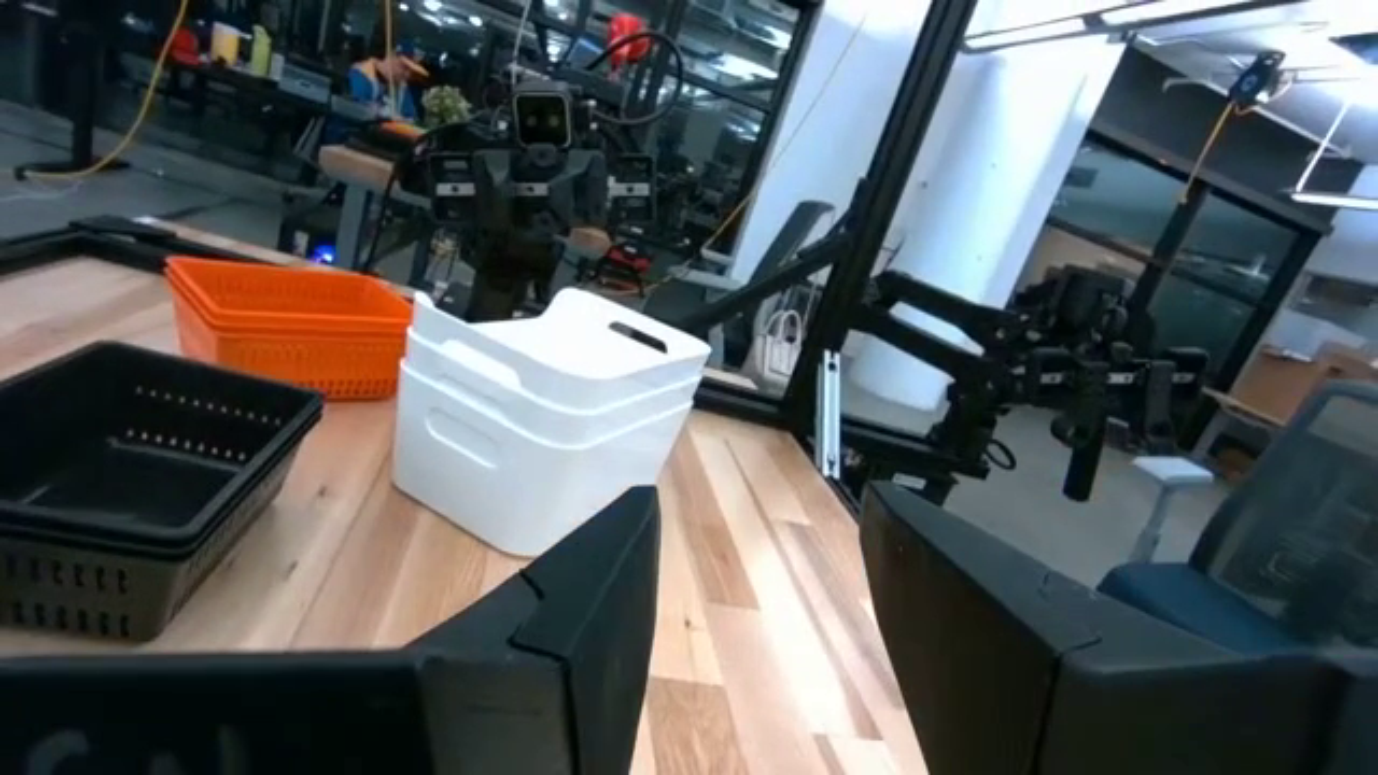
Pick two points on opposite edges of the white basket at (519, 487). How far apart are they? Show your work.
True size: about 16.0 cm
Edges: (396, 450), (636, 485)
Apparent size = sqrt((636 - 396)^2 + (485 - 450)^2) = 243 px
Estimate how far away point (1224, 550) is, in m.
2.048
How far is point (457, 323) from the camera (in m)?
0.401
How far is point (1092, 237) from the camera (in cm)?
426.7
